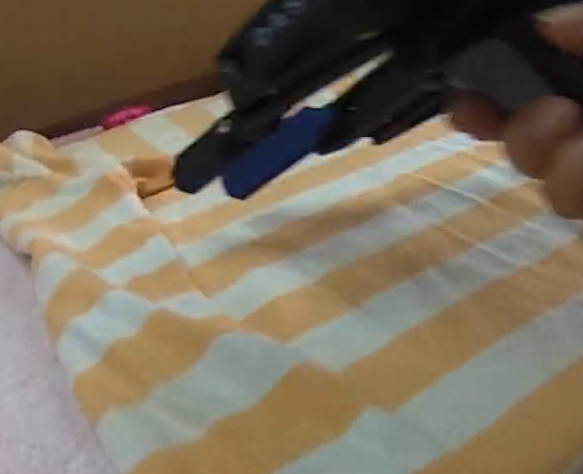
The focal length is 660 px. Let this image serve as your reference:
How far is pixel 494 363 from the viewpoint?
7.51 inches

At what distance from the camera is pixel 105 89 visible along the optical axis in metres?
0.500

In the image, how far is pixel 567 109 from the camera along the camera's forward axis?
174mm

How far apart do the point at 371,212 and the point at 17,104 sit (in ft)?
1.040

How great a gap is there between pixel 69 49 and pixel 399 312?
1.209ft

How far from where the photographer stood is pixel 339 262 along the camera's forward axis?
258 millimetres

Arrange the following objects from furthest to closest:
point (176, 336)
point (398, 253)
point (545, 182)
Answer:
point (398, 253)
point (176, 336)
point (545, 182)

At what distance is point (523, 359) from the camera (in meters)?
0.191

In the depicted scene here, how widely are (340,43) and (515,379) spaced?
0.114 metres

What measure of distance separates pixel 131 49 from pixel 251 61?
338 mm

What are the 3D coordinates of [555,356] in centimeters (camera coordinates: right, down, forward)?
(8.2, 3.6, 18.9)

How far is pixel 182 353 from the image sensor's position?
0.217 metres

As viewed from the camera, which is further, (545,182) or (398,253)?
(398,253)

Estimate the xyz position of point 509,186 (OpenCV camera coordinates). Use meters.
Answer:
(0.102, -0.026, 0.299)

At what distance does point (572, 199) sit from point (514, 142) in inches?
0.98

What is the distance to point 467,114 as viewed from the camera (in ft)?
0.694

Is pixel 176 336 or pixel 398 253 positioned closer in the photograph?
pixel 176 336

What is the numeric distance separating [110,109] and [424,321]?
377 millimetres

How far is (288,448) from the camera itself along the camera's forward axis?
173mm

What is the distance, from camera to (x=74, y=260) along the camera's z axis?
28.2 centimetres

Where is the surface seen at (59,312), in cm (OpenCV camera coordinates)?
(-9.4, 2.6, 25.0)

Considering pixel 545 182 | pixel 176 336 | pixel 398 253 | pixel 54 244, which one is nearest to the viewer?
pixel 545 182

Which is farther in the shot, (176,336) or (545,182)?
(176,336)
